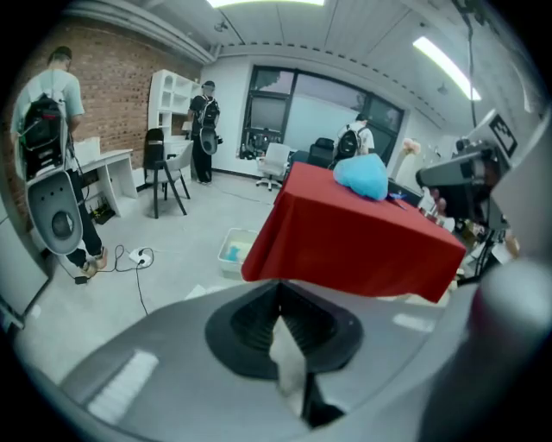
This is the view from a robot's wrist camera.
Of the table near (346, 243) and the white tray near (235, 251), the one in front from the camera's view is the table.
Behind the surface at (285, 264), at a greater camera distance, sits the surface at (333, 113), by 6.6ft.
Straight-line distance, the surface at (326, 123) to the table near (346, 243): 10.4ft.
The extra depth of the surface at (182, 122) over the surface at (167, 217) is 2.4ft.
